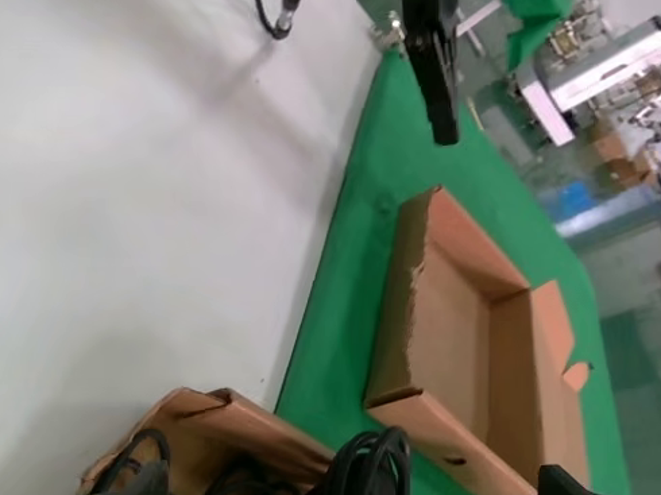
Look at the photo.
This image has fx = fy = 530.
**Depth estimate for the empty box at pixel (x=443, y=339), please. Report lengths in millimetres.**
555 mm

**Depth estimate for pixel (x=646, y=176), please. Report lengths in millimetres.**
5211 mm

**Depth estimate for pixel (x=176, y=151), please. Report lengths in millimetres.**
401 mm

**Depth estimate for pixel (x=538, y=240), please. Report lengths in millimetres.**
923 mm

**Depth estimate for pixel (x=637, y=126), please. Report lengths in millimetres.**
4991 mm

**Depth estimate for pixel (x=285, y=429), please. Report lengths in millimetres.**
275 mm

